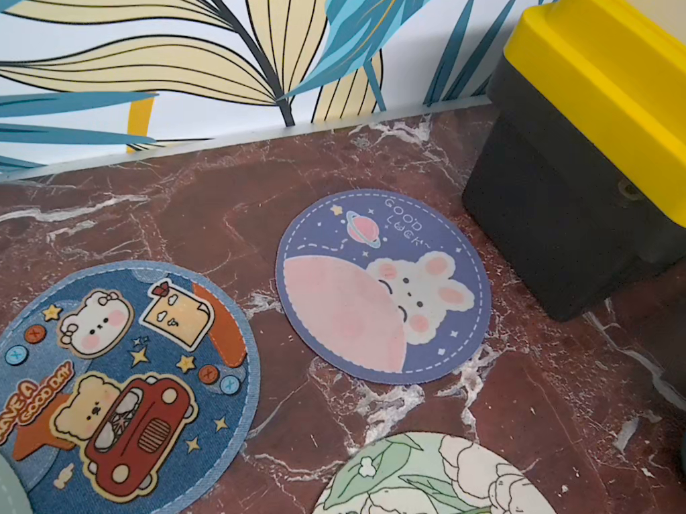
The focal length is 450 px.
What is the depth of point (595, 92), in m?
0.265
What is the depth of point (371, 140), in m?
0.455
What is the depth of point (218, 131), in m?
0.455
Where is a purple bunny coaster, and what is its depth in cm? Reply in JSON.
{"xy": [381, 273], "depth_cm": 37.1}
